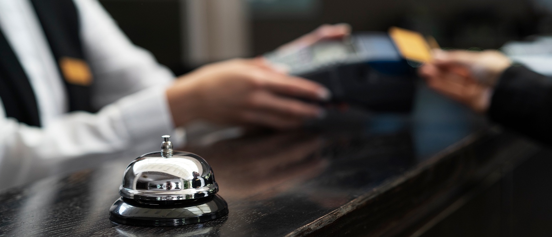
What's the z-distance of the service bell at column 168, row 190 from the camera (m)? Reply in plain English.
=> Depth: 0.412 m.
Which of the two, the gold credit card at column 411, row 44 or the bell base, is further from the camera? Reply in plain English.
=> The gold credit card is deeper.
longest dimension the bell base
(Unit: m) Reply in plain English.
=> Approximately 0.078 m.
